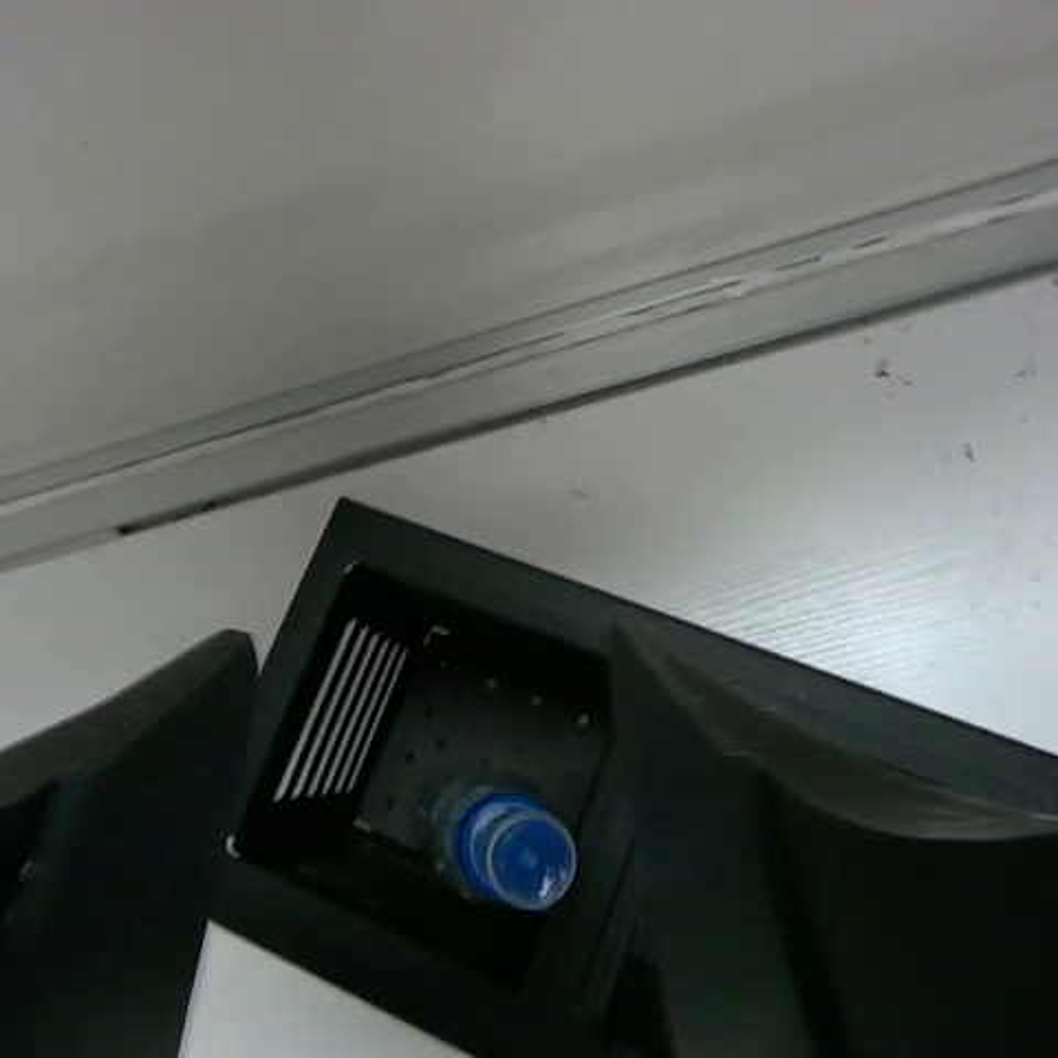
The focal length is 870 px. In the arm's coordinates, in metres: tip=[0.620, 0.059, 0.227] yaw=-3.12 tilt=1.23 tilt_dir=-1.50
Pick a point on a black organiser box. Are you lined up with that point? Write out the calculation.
Black organiser box: at (417, 578)
Where the gripper would land if lowered vertically: (523, 756)
Gap right in the image ≈ -0.014 m
Gap up in the image ≈ 0.031 m
Image right, in the arm's axes = (cos(yaw), sin(yaw)) = (cos(-3.12), sin(-3.12)) = (-1.000, -0.022)
Image up, in the arm's axes = (-sin(yaw), cos(yaw)) = (0.022, -1.000)
Move = gap right × image right + gap up × image up = -0.014 × (-1.000, -0.022) + 0.031 × (0.022, -1.000) = (0.015, -0.031) m
Target = tip + move = (0.620, 0.059) + (0.015, -0.031) = (0.635, 0.028) m
Length of the move = √(0.015² + (-0.031)²) = 0.034 m
Lined up (within 0.02 m)? 0.034 ≥ 0.02, so no
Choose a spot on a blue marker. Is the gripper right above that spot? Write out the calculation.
Blue marker: at (508, 847)
Where the gripper would land if lowered vertically: (523, 756)
Gap right in the image ≈ 0.007 m
Gap up in the image ≈ -0.031 m
Image right, in the arm's axes = (cos(yaw), sin(yaw)) = (cos(-3.12), sin(-3.12)) = (-1.000, -0.022)
Image up, in the arm's axes = (-sin(yaw), cos(yaw)) = (0.022, -1.000)
Move = gap right × image right + gap up × image up = 0.007 × (-1.000, -0.022) + (-0.031) × (0.022, -1.000) = (-0.008, 0.031) m
Target = tip + move = (0.620, 0.059) + (-0.008, 0.031) = (0.612, 0.090) m
Length of the move = √((-0.008)² + 0.031²) = 0.032 m
Lined up (within 0.02 m)? 0.032 ≥ 0.02, so no
